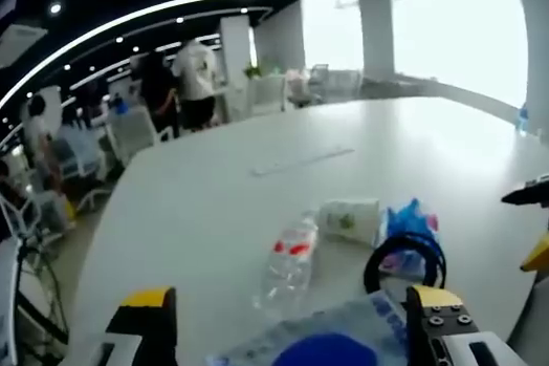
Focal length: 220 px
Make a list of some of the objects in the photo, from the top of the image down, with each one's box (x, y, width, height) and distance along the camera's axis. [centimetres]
1. green potted plant: [244, 63, 18, 17], 313.6 cm
2. white office chair: [248, 74, 38, 42], 208.2 cm
3. white office chair: [108, 105, 53, 62], 179.9 cm
4. blue white plastic packet: [377, 198, 62, 83], 25.3 cm
5. white paper cup: [317, 198, 62, 48], 29.0 cm
6. clear plastic bottle: [254, 213, 63, 109], 25.5 cm

